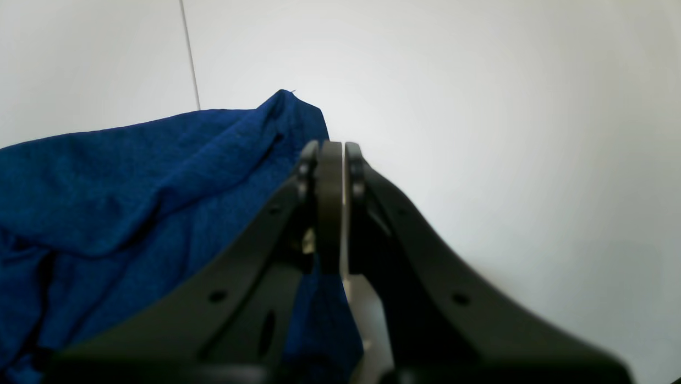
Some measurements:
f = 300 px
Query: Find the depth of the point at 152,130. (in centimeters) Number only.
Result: 18
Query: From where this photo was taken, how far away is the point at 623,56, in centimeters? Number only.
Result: 19
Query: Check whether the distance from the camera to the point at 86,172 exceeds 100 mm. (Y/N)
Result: Y
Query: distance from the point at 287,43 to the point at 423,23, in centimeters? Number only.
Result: 9
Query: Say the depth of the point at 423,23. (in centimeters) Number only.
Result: 19
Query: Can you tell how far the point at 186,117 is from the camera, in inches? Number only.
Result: 7
